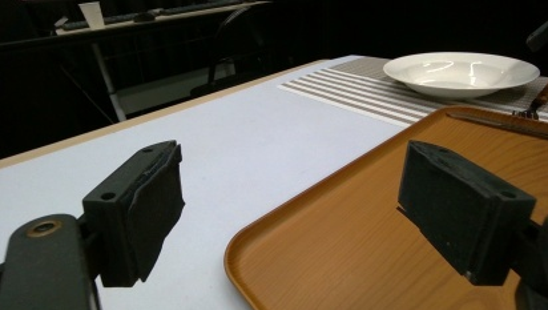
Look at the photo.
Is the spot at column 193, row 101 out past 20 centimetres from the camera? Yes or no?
yes
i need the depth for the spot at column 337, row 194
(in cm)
27.2 centimetres.
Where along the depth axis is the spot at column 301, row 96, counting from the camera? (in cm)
About 51.9 centimetres.
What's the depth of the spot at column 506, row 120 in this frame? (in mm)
Depth: 352 millimetres.
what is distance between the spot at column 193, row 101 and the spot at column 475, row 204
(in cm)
Looks like 53.1 centimetres.
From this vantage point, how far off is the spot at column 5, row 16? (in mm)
I'd estimate 1193 millimetres.
